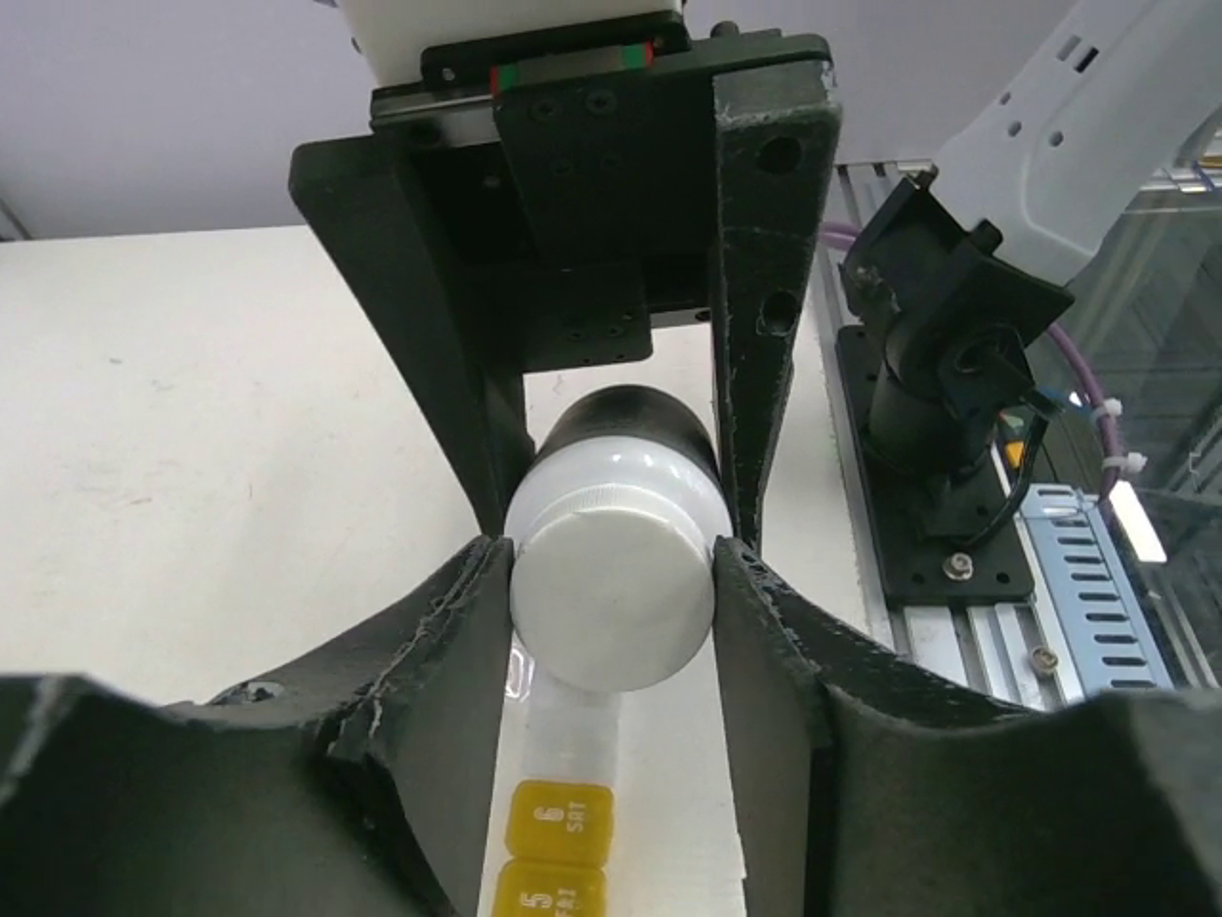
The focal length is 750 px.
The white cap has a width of 0.04 metres.
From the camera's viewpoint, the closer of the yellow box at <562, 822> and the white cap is the white cap.
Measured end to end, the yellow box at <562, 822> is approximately 0.04 metres.
